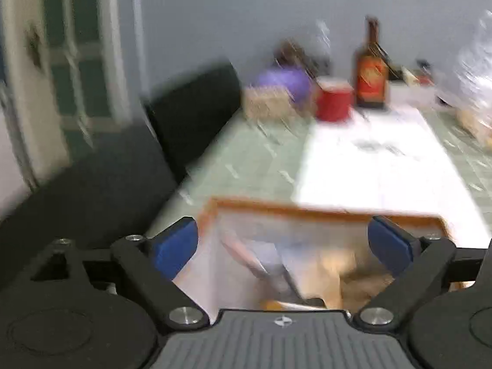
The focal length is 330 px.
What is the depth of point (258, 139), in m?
0.699
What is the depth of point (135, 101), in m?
1.192
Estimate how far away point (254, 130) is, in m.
0.749
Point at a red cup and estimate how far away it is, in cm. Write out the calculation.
Location: (335, 97)
Edge pixels: (316, 99), (353, 100)
Span in the image = sqrt((353 - 316)**2 + (100 - 99)**2) = 37 px
Real span ~ 9.0 cm
Depth = focal length * real span / span in the image = 330 * 9.0 / 37 = 80.3 cm
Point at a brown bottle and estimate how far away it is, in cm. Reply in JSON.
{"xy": [371, 60], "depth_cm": 81.3}
